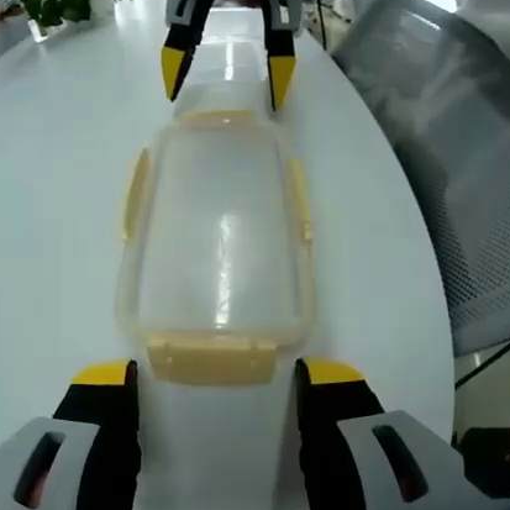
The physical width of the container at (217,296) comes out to 11.8 centimeters.
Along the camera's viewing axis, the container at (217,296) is 14.4 centimeters out.
